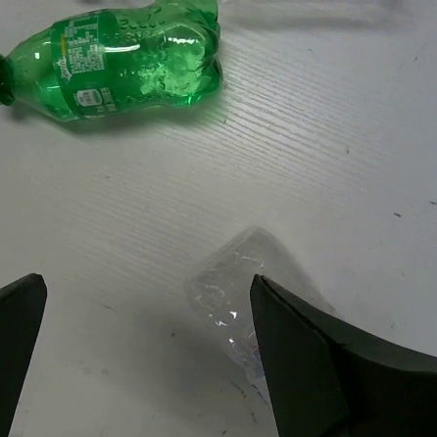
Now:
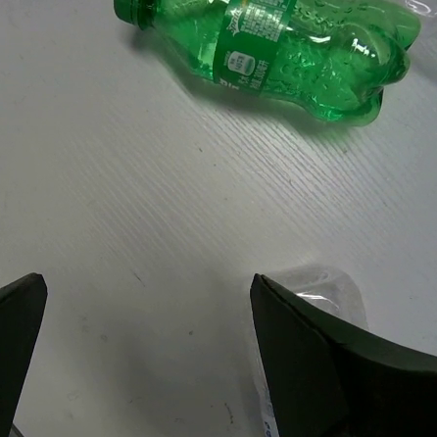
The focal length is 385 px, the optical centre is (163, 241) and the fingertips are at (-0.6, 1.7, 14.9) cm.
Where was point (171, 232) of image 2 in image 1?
[117, 256]
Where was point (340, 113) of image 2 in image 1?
[198, 94]
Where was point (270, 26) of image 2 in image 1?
[92, 60]
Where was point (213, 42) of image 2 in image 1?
[59, 92]
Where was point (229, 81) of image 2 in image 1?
[92, 114]
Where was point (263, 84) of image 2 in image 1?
[117, 104]
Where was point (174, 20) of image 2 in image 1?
[30, 85]
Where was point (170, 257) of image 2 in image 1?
[126, 277]
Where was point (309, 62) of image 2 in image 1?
[141, 70]
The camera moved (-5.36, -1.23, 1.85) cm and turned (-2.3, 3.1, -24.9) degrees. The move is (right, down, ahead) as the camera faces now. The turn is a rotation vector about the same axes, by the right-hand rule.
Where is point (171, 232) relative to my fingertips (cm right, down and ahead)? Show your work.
Match in image 1: (117, 256)
Lens distortion: small
Without the rotation = (117, 256) rotated by (2.3, -3.1, 24.9) degrees = (98, 216)
Shift in x = 98 - 171 = -73 px
Pixels from centre = 98 - 163 = -65 px
Depth = (focal length × move right - pixels from centre × move ahead) / shift = (385 × (-5.36) - (-65) × 1.85) / (-73) = (-2063.6 - (-120.25)) / (-73) = -1943.35 / (-73) = 26.6 cm
Right of the camera = (x - centre x) × depth / focal length = (171 - 163) × 26.6 / 385 = 0.6 cm
Down from the camera = (y - centre y) × depth / focal length = (232 - 241) × 26.6 / 385 = -0.6 cm
From the fingertips = (right, down, depth) - fingertips = (0.6, -0.6, 26.6) - (-0.6, 1.7, 14.9) = (1.2, -2.3, 11.7) cm
Between the fingers? no
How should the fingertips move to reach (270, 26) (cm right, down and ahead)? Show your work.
Match in image 1: (92, 60)
Lens distortion: small
Without the rotation = (92, 60) rotated by (2.3, -3.1, 24.9) degrees = (158, 22)
Shift in x = 158 - 270 = -112 px
Pixels from centre = 158 - 163 = -5 px
Depth = (focal length × move right - pixels from centre × move ahead) / shift = (385 × (-5.36) - (-5) × 1.85) / (-112) = (-2063.6 - (-9.25)) / (-112) = -2054.35 / (-112) = 18.3 cm
Right of the camera = (x - centre x) × depth / focal length = (270 - 163) × 18.3 / 385 = 5.1 cm
Down from the camera = (y - centre y) × depth / focal length = (26 - 241) × 18.3 / 385 = -10.2 cm
From the fingertips = (right, down, depth) - fingertips = (5.1, -10.2, 18.3) - (-0.6, 1.7, 14.9) = (5.7, -11.9, 3.4) cm
Between the fingers? no
